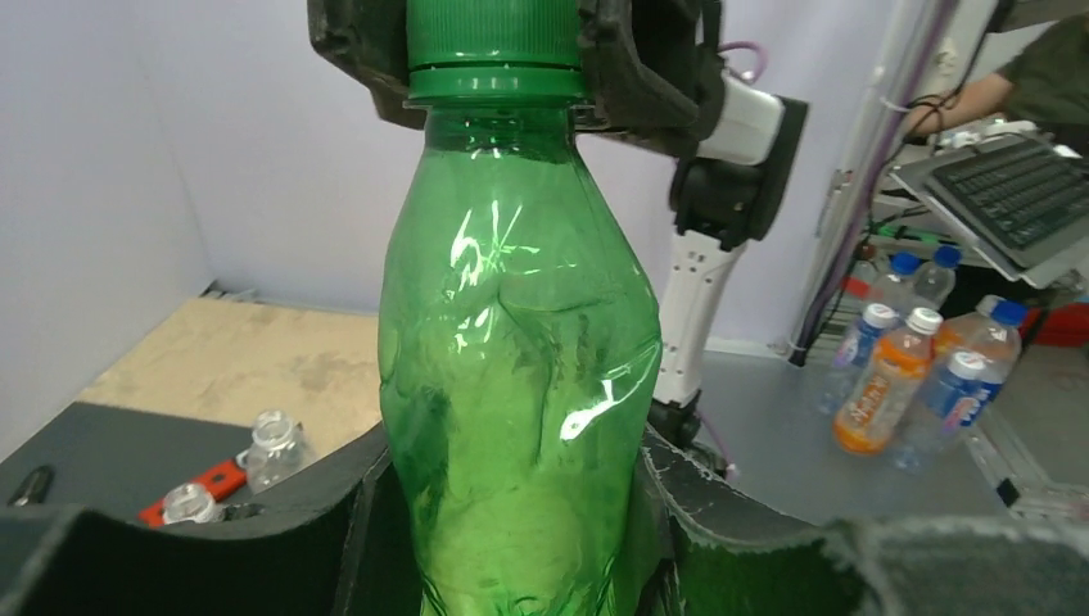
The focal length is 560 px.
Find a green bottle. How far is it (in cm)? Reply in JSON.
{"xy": [519, 336], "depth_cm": 9.1}
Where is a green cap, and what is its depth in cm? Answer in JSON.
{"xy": [493, 48], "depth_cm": 8.6}
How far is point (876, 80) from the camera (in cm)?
69.9
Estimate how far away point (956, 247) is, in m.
0.786
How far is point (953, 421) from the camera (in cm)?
70.6
